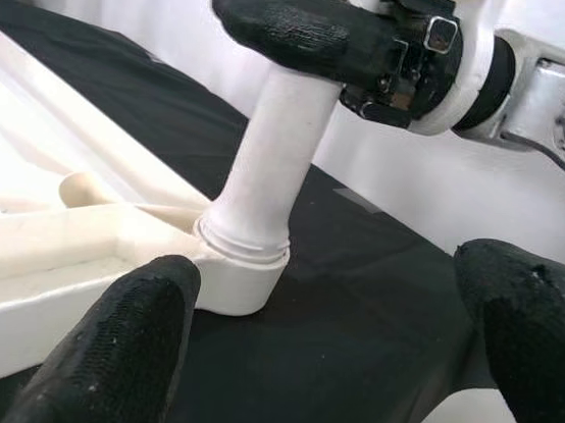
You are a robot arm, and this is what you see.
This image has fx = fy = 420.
the point at (338, 408) camera distance: 21 centimetres.
camera depth of the point at (362, 301): 30 centimetres.
the point at (361, 170) vs the point at (502, 229) depth delta: 9 centimetres.
